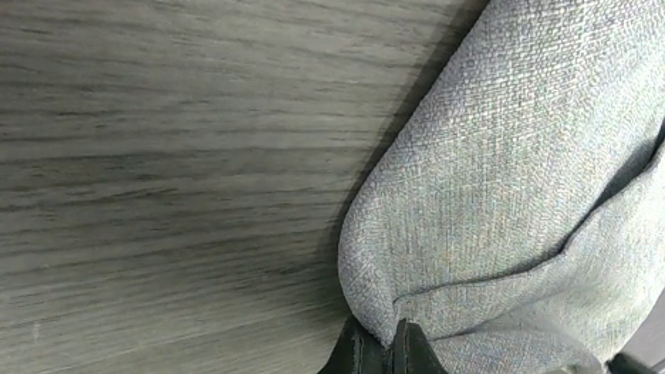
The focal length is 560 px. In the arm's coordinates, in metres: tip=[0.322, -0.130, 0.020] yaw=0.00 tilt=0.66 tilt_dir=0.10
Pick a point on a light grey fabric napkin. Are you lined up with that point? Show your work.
Light grey fabric napkin: pixel (650, 51)
Spot straight below the gripper: (364, 303)
Offset right in the picture ≈ 0.088 m
Offset up in the picture ≈ 0.052 m
Picture right, in the arm's axes = (cos(yaw), sin(yaw)) = (cos(0.00), sin(0.00)) = (1.000, 0.000)
Picture up, in the arm's axes = (-sin(yaw), cos(yaw)) = (0.000, 1.000)
Move = offset right × picture right + offset up × picture up = 0.088 × (1.000, 0.000) + 0.052 × (0.000, 1.000) = (0.088, 0.052) m
Goal = tip + move = (0.322, -0.130) + (0.088, 0.052) = (0.410, -0.078) m
Length of the move = √(0.088² + 0.052²) = 0.102 m
Lined up (within 0.02 m)? 0.102 ≥ 0.02, so no
